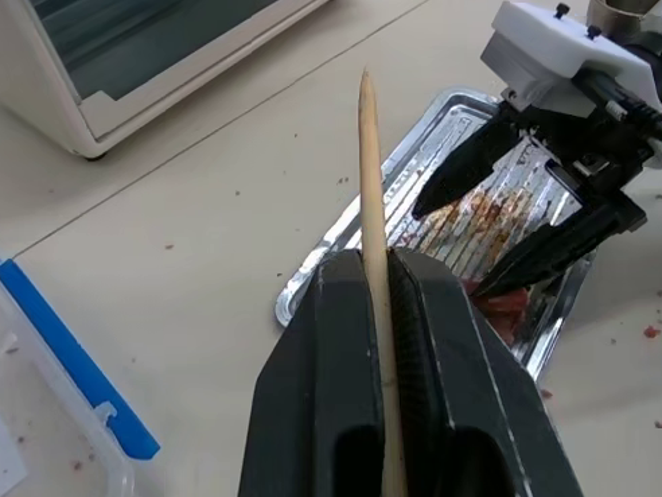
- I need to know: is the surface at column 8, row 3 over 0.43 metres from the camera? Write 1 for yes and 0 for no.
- 0
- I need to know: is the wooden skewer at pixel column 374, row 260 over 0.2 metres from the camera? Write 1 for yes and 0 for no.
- 0
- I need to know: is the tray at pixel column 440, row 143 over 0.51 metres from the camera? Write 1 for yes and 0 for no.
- 0
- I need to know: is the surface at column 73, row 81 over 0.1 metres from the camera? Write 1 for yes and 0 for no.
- 1
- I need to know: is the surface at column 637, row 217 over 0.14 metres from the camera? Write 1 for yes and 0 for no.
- 1
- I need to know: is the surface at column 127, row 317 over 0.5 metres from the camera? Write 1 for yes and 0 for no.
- 0
